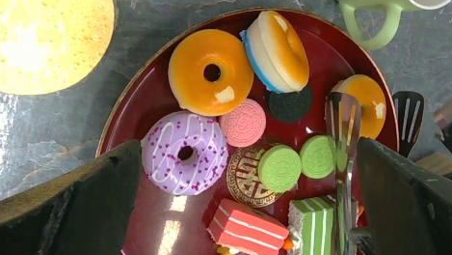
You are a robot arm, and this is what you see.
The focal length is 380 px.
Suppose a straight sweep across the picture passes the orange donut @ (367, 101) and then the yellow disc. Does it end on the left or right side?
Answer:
Left
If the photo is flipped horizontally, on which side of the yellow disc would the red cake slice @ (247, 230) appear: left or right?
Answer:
Left
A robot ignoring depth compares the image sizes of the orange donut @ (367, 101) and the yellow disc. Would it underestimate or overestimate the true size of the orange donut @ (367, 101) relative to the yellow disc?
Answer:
Underestimate
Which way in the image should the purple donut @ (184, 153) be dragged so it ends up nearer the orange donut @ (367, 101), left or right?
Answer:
Right
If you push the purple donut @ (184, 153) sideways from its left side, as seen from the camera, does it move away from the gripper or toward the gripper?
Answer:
Toward the gripper
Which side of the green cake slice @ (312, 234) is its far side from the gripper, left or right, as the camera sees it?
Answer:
Right
